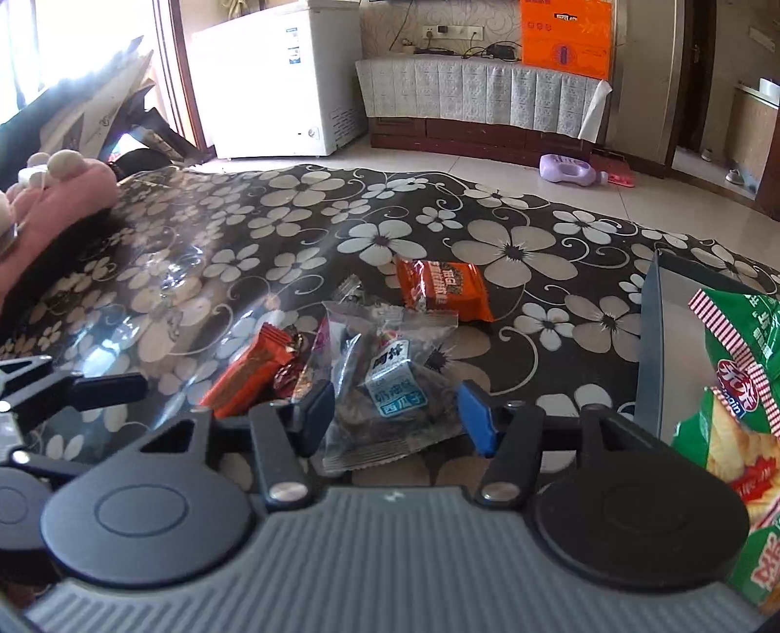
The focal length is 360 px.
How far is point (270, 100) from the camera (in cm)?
160.3
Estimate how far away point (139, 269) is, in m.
0.320
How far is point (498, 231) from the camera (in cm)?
32.3
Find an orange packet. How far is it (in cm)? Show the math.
Location: (429, 284)
Edge pixels: (400, 286), (487, 294)
Apparent size = sqrt((487 - 400)**2 + (294 - 286)**2) = 87 px
True size ~ 5.8 cm
Depth = focal length * true size / apparent size = 360 * 5.8 / 87 = 24.0 cm
